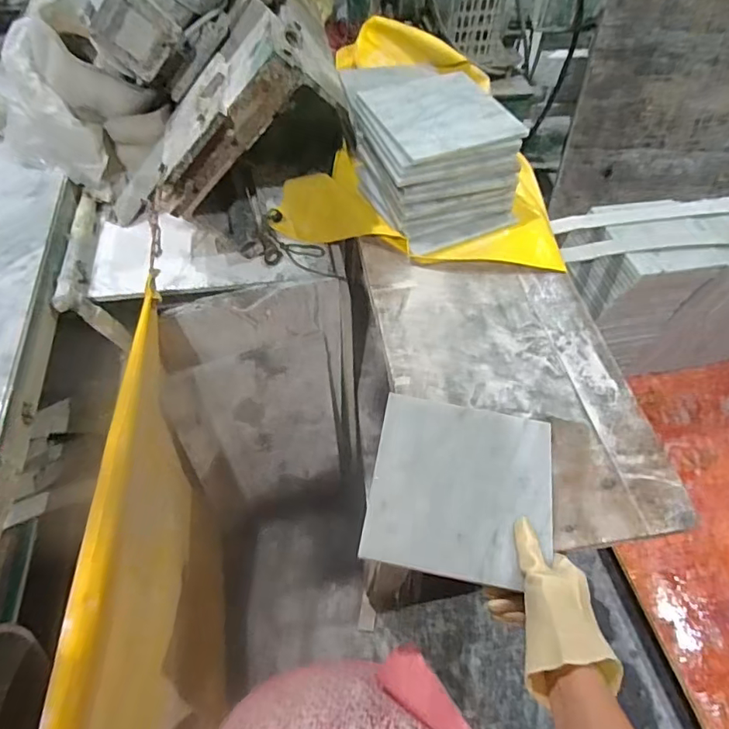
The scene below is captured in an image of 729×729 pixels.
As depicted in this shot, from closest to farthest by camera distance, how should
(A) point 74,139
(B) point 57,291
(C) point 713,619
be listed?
1. (B) point 57,291
2. (A) point 74,139
3. (C) point 713,619

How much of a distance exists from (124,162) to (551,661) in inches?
39.85

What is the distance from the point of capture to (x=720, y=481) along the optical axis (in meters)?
1.183

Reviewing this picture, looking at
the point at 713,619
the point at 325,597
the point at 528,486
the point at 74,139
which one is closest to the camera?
the point at 528,486

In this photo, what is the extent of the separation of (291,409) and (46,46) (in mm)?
732

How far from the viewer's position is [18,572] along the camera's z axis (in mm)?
805

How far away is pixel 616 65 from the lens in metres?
1.381

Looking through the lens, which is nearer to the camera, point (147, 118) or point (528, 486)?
point (528, 486)

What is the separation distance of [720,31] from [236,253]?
1413 millimetres

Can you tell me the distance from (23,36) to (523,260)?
0.903 m

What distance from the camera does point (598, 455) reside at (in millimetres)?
604

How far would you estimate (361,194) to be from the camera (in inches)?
34.75

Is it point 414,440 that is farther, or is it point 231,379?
point 231,379

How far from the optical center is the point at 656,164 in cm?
157.4

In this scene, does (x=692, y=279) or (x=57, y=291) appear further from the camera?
(x=692, y=279)

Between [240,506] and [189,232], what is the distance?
0.614 meters

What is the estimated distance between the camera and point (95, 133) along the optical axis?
0.883 meters

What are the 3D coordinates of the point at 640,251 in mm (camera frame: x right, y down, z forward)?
(545, -223, 1006)

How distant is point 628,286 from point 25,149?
115.4cm

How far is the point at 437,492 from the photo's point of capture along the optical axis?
1.872ft

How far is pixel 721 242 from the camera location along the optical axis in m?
1.026

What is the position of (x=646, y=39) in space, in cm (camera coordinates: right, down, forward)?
(75.8, -87.5, 137.2)

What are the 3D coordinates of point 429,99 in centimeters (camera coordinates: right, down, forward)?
(10.5, -42.8, 82.4)
